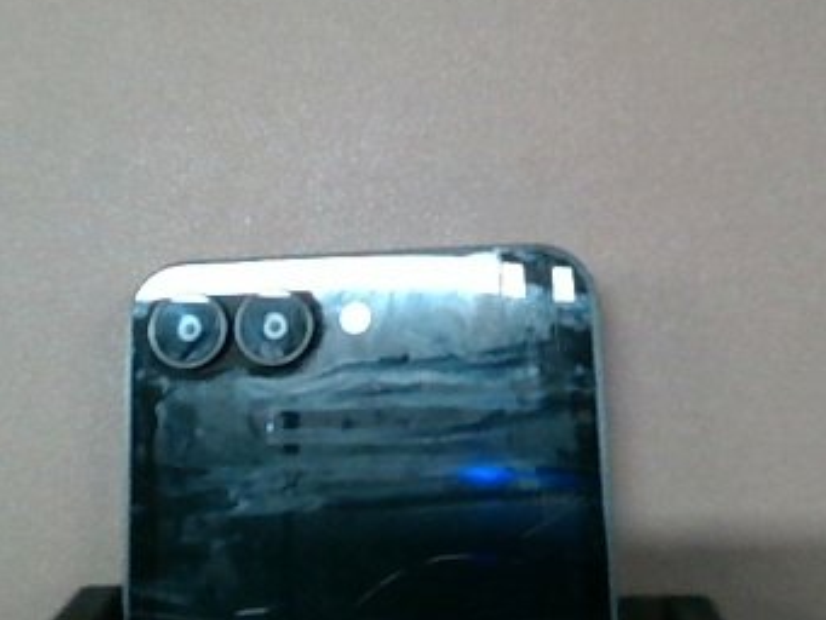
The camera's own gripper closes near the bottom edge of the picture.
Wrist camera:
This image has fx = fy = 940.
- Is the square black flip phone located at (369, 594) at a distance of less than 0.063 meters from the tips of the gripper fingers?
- Yes
